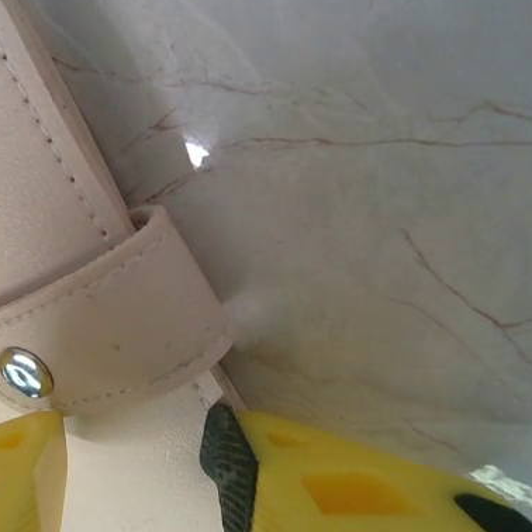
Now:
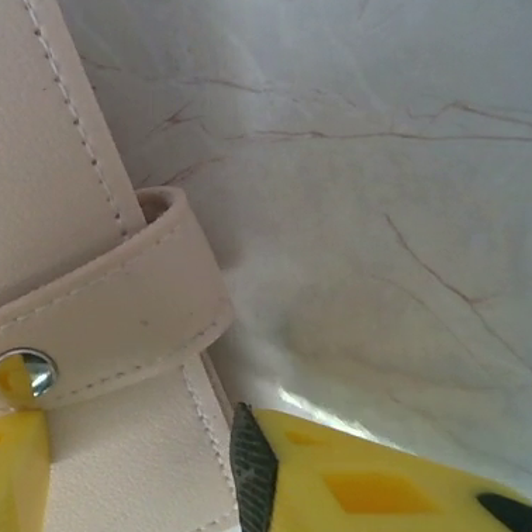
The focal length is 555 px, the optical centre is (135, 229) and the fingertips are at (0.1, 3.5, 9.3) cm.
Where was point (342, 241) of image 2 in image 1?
[354, 260]
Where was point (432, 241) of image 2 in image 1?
[458, 260]
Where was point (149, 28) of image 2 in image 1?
[127, 25]
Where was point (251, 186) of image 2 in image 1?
[249, 199]
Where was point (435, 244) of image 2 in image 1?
[461, 263]
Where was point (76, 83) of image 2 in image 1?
[44, 104]
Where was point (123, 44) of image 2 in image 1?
[98, 43]
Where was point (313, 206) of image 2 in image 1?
[319, 221]
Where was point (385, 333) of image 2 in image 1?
[404, 359]
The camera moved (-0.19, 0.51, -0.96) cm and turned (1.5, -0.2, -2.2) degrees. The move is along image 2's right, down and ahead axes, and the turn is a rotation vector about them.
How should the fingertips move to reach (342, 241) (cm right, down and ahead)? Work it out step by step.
In image 1: (354, 260)
Lens distortion: small
With the camera's turn undone = (354, 260) rotated by (-1.5, 0.2, 2.2) degrees = (355, 283)
Parallax in y = 283 - 241 = 42 px
Pixels from centre = 283 - 229 = 54 px
Depth = (focal length × move down - pixels from centre × move ahead) / parallax = (555 × 0.51 - 54 × (-0.96)) / 42 = (283.05 - (-51.84)) / 42 = 334.89 / 42 = 8.0 cm
Right of the camera = (x - centre x) × depth / focal length = (342 - 135) × 8.0 / 555 = 3.0 cm
Down from the camera = (y - centre y) × depth / focal length = (241 - 229) × 8.0 / 555 = 0.2 cm
Offset = (right, down, depth) - fingertips = (3.0, 0.2, 8.0) - (0.1, 3.5, 9.3) = (2.9, -3.3, -1.3) cm
If I closed now, would that point be between the fingertips? no
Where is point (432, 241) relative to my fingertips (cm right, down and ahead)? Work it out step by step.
In image 1: (458, 260)
Lens distortion: small
With the camera's turn undone = (458, 260) rotated by (-1.5, 0.2, 2.2) degrees = (460, 287)
Parallax in y = 287 - 241 = 46 px
Pixels from centre = 287 - 229 = 58 px
Depth = (focal length × move down - pixels from centre × move ahead) / parallax = (555 × 0.51 - 58 × (-0.96)) / 46 = (283.05 - (-55.68)) / 46 = 338.73 / 46 = 7.4 cm
Right of the camera = (x - centre x) × depth / focal length = (432 - 135) × 7.4 / 555 = 4.0 cm
Down from the camera = (y - centre y) × depth / focal length = (241 - 229) × 7.4 / 555 = 0.2 cm
Offset = (right, down, depth) - fingertips = (4.0, 0.2, 7.4) - (0.1, 3.5, 9.3) = (3.9, -3.3, -1.9) cm
If I closed now, would that point be between the fingertips? no
